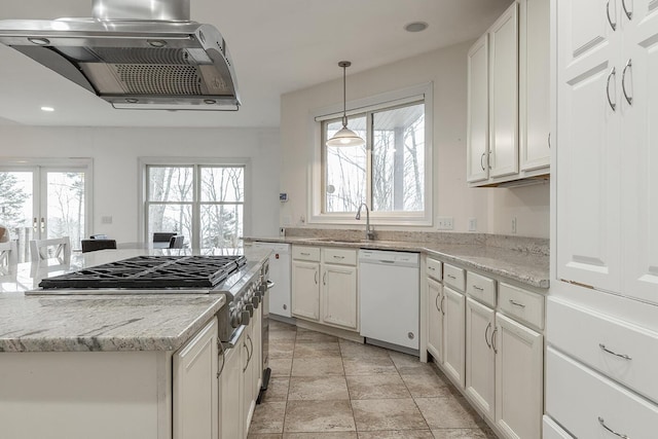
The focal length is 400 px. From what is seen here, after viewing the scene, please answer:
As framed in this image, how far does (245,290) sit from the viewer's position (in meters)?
1.55

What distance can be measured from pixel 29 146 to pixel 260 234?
156 inches

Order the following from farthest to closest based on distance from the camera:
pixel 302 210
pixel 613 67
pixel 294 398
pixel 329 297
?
pixel 302 210, pixel 329 297, pixel 294 398, pixel 613 67

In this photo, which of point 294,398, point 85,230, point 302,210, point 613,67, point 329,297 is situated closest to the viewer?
point 613,67

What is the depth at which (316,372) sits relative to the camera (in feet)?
9.39

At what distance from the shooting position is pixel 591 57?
1.27 meters

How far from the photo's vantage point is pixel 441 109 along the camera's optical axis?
351 centimetres

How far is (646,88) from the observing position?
1060 millimetres

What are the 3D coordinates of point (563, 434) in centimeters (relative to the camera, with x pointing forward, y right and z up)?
(137, 80, -73)

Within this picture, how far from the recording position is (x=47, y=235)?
660 centimetres

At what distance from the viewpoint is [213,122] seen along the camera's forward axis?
6262 mm

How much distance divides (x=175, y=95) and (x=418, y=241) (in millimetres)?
2429

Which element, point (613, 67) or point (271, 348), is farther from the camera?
point (271, 348)

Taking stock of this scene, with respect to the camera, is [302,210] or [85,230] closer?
[302,210]

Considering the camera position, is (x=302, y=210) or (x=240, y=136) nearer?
(x=302, y=210)

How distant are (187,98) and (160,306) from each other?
4.26ft

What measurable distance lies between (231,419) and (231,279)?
1.65 ft

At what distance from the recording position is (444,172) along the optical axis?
137 inches

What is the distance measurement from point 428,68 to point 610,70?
2.58 m

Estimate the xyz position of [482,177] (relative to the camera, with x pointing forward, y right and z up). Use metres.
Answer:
(2.57, 0.98, 0.27)

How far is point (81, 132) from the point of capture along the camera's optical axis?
6516 mm

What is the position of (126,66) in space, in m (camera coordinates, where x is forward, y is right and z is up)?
(1.71, -0.86, 0.65)

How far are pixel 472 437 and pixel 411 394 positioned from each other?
54 centimetres
